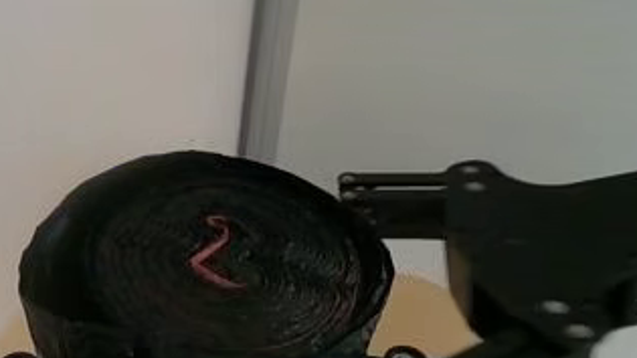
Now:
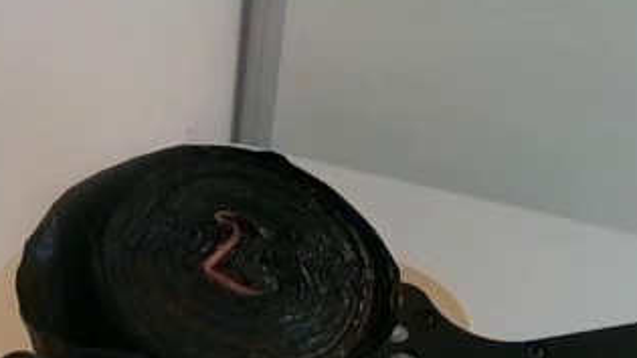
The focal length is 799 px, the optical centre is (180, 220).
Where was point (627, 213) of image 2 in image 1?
hidden
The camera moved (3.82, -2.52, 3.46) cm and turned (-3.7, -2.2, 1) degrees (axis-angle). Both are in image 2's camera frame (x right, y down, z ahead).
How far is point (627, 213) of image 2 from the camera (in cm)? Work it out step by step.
Match in image 1: hidden, so can't triangulate
Estimated depth ~ 74.0 cm
